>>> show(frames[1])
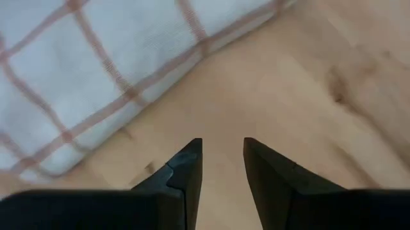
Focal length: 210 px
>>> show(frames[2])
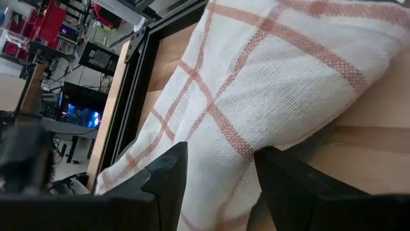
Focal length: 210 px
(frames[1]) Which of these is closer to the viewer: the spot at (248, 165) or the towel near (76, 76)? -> The spot at (248, 165) is closest.
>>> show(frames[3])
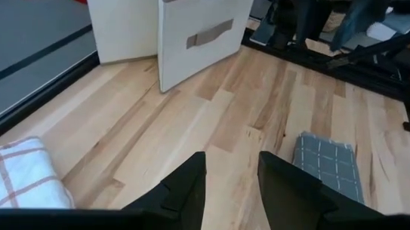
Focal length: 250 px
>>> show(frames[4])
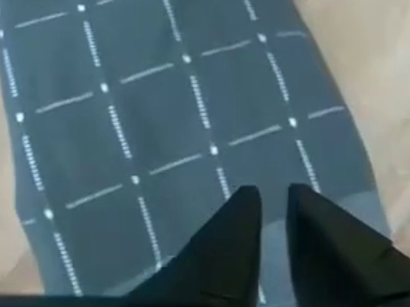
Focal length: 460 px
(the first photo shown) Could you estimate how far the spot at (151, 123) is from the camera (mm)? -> That's 162 mm.
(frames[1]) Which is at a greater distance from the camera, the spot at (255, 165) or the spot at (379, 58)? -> The spot at (379, 58) lies farther out.
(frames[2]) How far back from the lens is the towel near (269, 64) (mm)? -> Estimated at 114 mm.
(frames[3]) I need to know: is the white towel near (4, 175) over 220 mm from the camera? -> Yes
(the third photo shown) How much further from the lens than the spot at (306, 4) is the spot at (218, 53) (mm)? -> About 290 mm further away.
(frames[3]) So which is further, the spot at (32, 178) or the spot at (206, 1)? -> The spot at (206, 1) is further.
